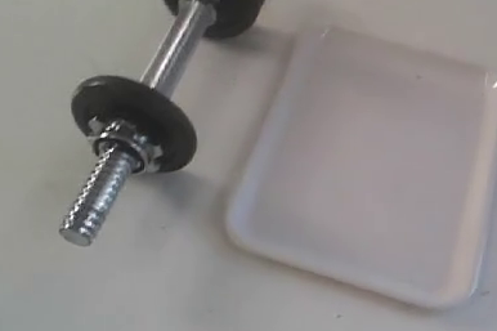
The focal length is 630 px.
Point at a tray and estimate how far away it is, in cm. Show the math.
Location: (379, 157)
Edges: (262, 132), (492, 199)
Span in pixels = √((492 - 262)² + (199 - 132)²) = 240 px
Physical span ≈ 20.3 cm
Depth = focal length · physical span / span in pixels = 630 · 20.3 / 240 = 53.3 cm
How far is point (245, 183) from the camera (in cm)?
52.3
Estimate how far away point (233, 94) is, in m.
0.579
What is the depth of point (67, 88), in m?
0.574
